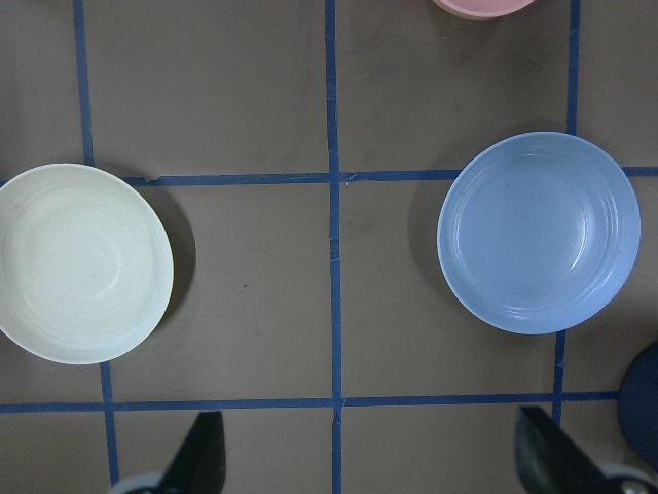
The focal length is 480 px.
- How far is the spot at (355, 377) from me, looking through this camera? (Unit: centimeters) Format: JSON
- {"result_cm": 51.4}
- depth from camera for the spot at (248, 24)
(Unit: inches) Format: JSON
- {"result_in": 18.4}
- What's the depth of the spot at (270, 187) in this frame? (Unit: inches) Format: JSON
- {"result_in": 19.2}
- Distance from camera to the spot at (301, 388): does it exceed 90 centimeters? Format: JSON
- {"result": false}
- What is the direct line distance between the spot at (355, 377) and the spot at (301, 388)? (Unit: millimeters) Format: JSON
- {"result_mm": 59}
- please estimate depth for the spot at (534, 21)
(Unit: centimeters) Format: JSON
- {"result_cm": 46.7}
